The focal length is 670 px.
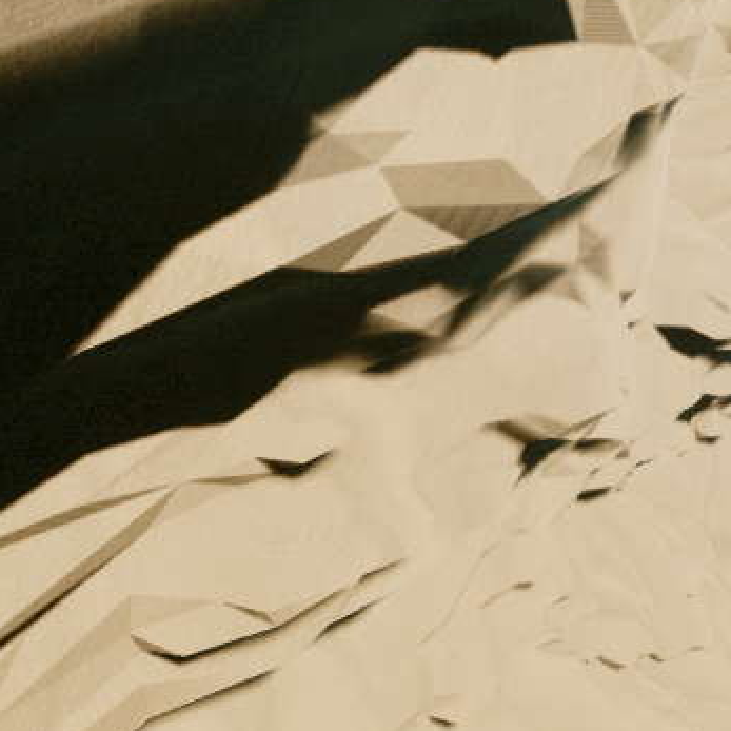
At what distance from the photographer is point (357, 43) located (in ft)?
10.5

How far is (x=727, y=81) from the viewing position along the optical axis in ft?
57.9

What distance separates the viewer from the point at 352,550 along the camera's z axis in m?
5.93

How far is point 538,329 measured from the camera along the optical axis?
6.91 m

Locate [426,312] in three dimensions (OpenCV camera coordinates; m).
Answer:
(0.50, -0.45, 5.39)

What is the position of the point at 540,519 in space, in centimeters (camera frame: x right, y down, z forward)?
(287, 244, 1120)

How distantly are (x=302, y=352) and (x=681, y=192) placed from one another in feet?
48.9

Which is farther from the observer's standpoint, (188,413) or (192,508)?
(192,508)

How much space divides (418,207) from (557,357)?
328 cm

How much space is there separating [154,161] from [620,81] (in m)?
3.67

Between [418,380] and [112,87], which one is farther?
[418,380]

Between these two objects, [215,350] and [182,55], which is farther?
[215,350]

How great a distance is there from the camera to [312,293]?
15.1 feet

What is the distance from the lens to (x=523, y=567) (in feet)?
35.6

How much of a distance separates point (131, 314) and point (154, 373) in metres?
1.14

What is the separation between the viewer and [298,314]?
190 inches

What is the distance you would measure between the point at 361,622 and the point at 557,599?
15.2 ft

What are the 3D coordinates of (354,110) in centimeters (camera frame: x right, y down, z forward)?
(-5, -138, 349)

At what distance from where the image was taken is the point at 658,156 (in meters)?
6.48

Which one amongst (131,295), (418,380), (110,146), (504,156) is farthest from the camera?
(418,380)

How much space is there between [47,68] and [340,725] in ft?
28.5

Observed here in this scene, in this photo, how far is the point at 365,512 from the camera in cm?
603

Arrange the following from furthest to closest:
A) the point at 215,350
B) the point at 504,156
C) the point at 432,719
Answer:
the point at 432,719 → the point at 215,350 → the point at 504,156
